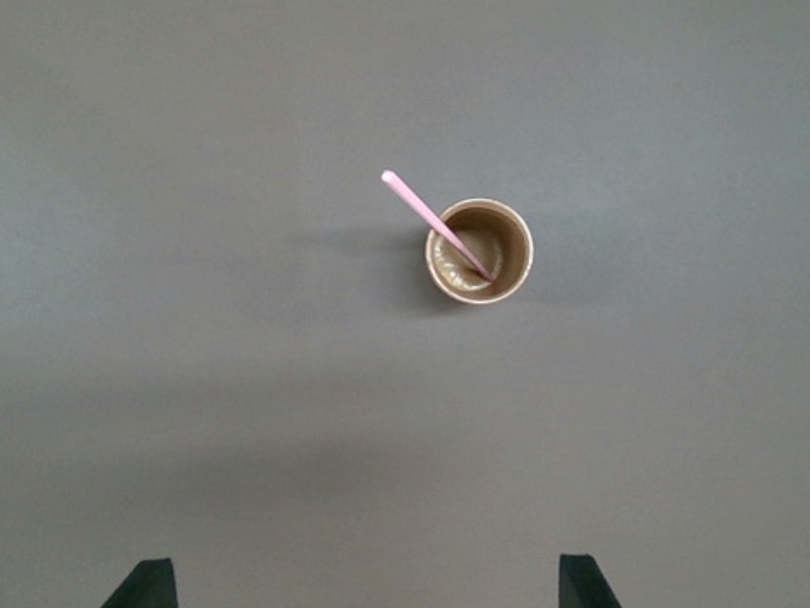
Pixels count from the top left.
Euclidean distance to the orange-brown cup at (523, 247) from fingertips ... 39cm
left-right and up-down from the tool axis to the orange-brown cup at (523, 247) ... right by 10cm, up by 8cm
